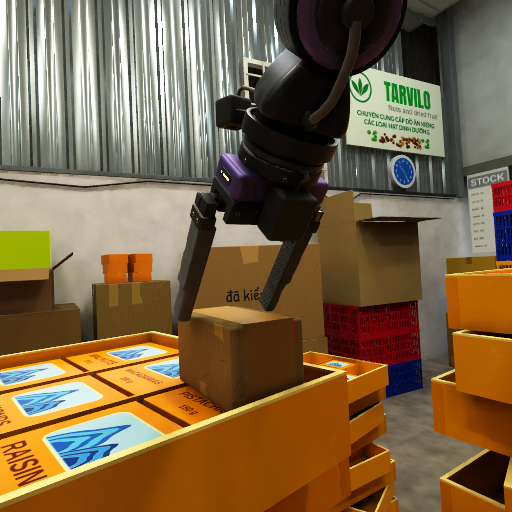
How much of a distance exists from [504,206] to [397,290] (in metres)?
1.007

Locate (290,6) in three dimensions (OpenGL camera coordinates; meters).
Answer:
(0.019, 0.135, -0.200)

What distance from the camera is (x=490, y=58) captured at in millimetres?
3759

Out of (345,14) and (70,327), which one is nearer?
(345,14)

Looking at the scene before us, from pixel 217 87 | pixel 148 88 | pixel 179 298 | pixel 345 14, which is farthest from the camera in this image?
pixel 217 87

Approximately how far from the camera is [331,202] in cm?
283.7

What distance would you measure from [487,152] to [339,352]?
2684 mm

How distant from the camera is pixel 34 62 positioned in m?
2.307

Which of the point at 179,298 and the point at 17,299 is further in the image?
the point at 17,299

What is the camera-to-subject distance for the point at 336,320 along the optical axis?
2.861 metres

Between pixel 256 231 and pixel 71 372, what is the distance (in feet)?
8.251

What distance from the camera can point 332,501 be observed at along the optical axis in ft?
1.248

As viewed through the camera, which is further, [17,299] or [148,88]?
[148,88]

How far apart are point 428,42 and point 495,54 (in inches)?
36.40

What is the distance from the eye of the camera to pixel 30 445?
0.252 metres

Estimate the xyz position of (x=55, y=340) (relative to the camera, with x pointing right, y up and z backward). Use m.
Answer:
(-0.969, -0.408, -1.793)

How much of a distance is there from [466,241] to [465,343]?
4.131 m

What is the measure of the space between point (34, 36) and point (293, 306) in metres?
2.325

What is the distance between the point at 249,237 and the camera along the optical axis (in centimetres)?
289.3

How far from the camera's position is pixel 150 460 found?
0.210 metres

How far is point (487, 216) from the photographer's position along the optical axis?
12.475 ft

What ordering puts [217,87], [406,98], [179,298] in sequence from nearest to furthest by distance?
[179,298]
[217,87]
[406,98]

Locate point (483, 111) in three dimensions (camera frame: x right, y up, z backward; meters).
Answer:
(2.348, 1.491, -3.829)
